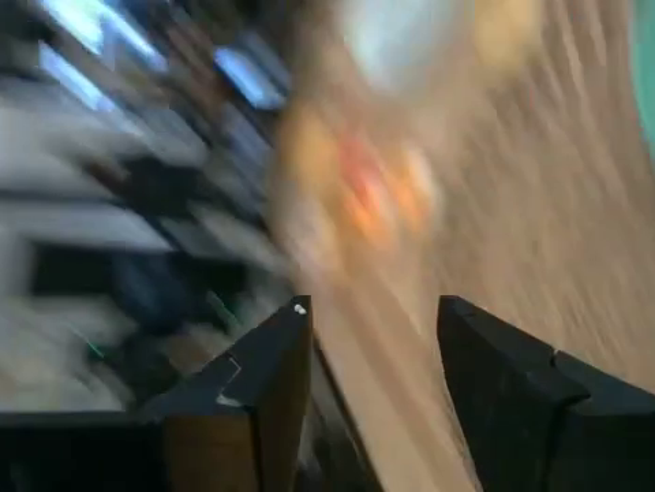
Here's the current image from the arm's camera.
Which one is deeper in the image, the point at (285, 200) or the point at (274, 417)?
The point at (285, 200)
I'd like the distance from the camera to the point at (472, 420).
8.6 centimeters
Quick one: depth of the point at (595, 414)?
5.3 centimeters
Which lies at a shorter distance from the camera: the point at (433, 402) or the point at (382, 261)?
The point at (433, 402)
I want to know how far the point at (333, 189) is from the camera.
42.4 centimeters
